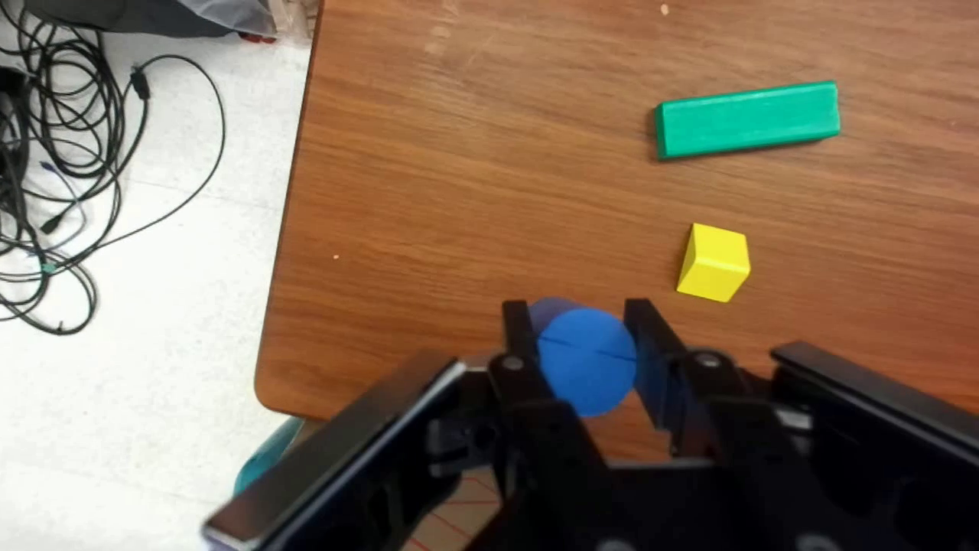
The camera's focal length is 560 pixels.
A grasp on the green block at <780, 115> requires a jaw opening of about 0.03 m.
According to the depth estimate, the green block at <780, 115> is 0.30 m from the camera.
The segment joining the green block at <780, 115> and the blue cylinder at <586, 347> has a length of 0.21 m.
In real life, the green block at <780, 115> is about 0.09 m long.
